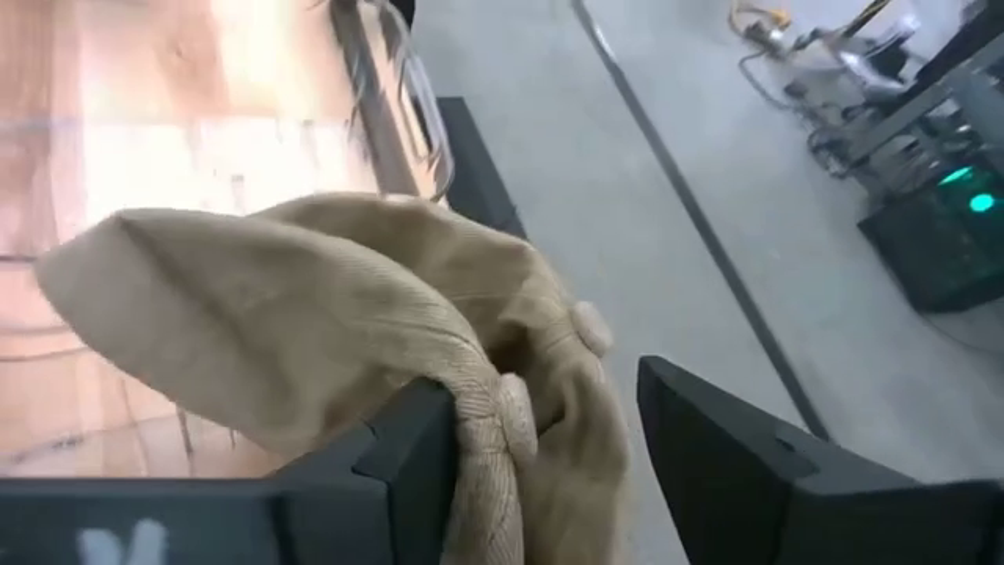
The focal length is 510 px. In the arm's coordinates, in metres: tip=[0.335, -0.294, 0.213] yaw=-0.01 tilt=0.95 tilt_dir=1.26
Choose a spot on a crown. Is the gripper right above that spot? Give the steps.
Crown: at (501, 411)
Spot straight below the gripper: (553, 372)
Gap right in the picture ~ -0.017 m
Gap up in the picture ~ -0.013 m
Picture right, in the arm's axes = (cos(yaw), sin(yaw)) = (cos(-0.01), sin(-0.01)) = (1.000, -0.010)
Picture up, in the arm's axes = (-sin(yaw), cos(yaw)) = (0.010, 1.000)
Move = gap right * picture right + gap up * picture up = -0.017 * (1.000, -0.010) + (-0.013) * (0.010, 1.000) = (-0.017, -0.013) m
Goal = tip + move = (0.335, -0.294) + (-0.017, -0.013) = (0.318, -0.307) m
Distance to move = sqrt((-0.017)**2 + (-0.013)**2) = 0.021 m
Lined up (within 0.02 m)? 0.021 >= 0.02, so no
